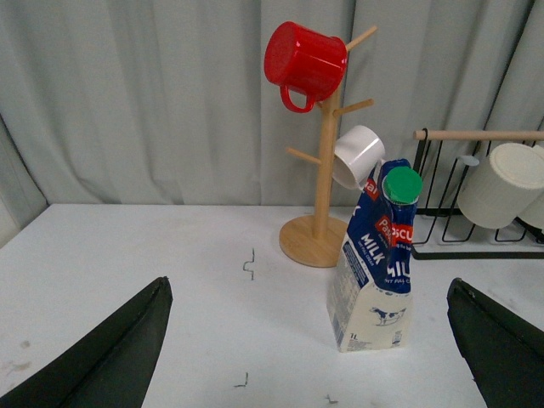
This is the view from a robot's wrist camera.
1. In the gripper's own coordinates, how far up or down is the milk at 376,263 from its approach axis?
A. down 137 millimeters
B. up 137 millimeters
A
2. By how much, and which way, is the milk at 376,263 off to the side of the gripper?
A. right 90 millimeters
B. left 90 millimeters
A
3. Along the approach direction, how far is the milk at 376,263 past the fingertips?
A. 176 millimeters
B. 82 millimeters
A
